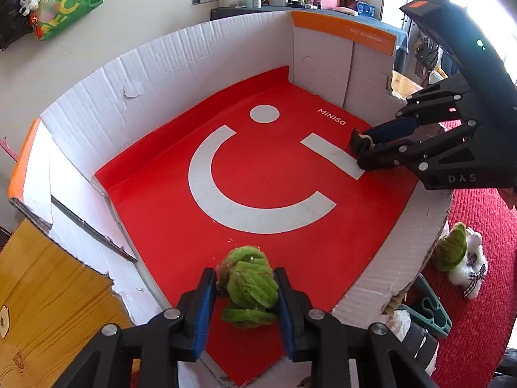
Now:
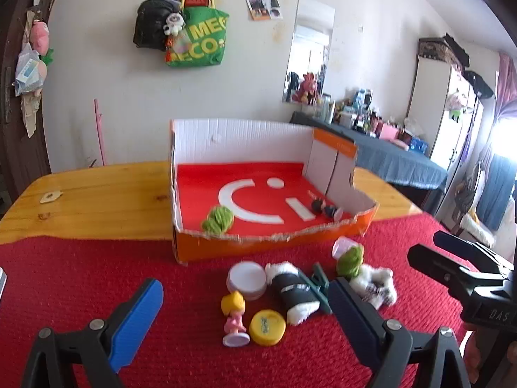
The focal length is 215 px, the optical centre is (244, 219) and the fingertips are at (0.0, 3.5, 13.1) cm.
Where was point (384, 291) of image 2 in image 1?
[482, 270]
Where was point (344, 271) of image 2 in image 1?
[447, 267]
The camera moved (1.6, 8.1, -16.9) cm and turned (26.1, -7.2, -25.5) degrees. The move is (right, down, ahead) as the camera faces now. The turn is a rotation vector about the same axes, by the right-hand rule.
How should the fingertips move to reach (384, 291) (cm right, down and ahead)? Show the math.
Same point in image 1: (482, 270)
Lens distortion: too large to triangulate
Depth ≈ 18.9 cm
Right of the camera ≈ 15.3 cm
Down from the camera ≈ 7.8 cm
From the fingertips = (right, down, depth) - fingertips = (15.3, 7.8, 18.9) - (0.0, 3.5, 13.1) = (15.3, 4.3, 5.8) cm
Between the fingers? no
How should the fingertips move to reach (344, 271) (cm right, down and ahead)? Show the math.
Same point in image 1: (447, 267)
Lens distortion: too large to triangulate
Depth ≈ 21.5 cm
Right of the camera ≈ 11.0 cm
Down from the camera ≈ 5.7 cm
From the fingertips = (right, down, depth) - fingertips = (11.0, 5.7, 21.5) - (0.0, 3.5, 13.1) = (11.0, 2.2, 8.4) cm
Between the fingers? no
